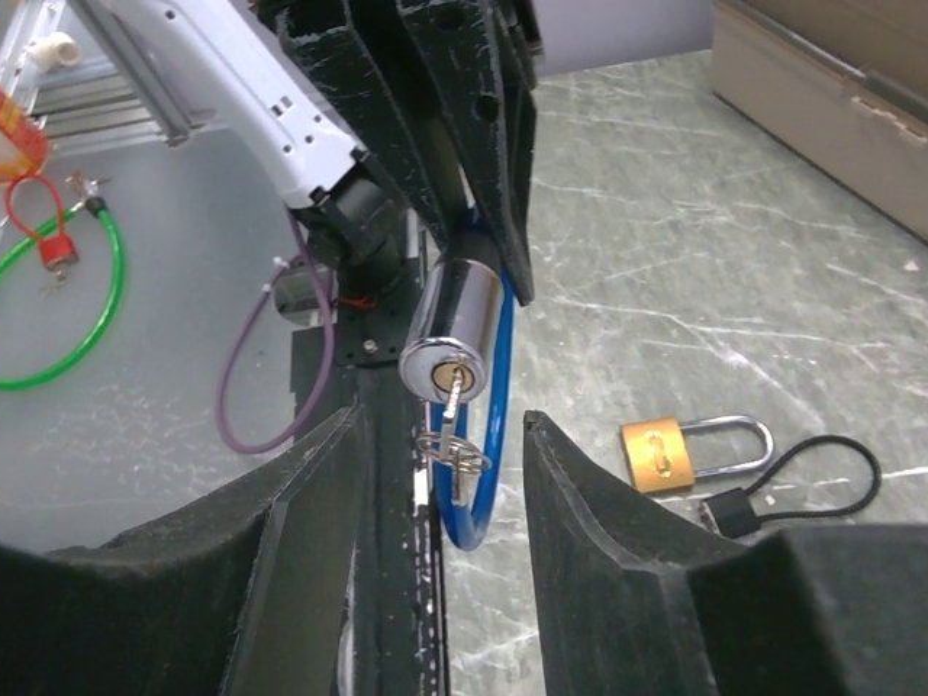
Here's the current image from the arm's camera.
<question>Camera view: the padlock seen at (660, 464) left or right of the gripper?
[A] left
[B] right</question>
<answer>[B] right</answer>
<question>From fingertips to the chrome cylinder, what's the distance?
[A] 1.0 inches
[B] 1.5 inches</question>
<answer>[A] 1.0 inches</answer>
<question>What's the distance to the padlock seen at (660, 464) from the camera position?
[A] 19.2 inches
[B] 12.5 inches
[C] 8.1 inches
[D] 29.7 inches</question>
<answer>[A] 19.2 inches</answer>
